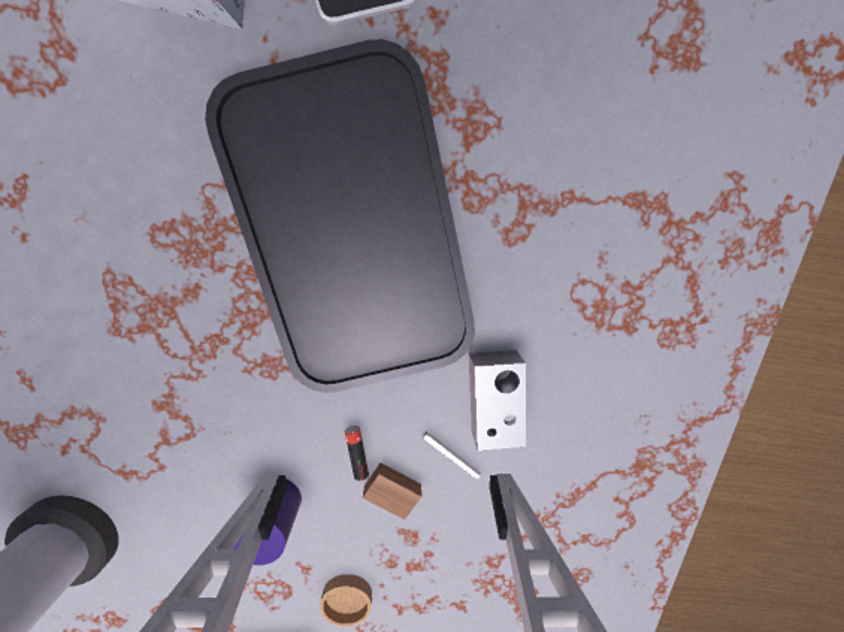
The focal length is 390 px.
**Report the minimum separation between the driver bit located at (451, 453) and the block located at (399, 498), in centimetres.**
4

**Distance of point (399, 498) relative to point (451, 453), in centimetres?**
6

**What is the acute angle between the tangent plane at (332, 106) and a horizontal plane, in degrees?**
0

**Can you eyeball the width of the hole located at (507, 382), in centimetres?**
2

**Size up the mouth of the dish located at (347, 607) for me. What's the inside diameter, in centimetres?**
5

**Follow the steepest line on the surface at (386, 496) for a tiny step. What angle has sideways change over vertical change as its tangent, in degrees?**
90

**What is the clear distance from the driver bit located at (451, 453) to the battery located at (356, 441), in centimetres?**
6

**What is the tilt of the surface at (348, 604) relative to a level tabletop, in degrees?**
1

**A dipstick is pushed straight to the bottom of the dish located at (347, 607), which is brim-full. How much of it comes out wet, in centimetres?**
1

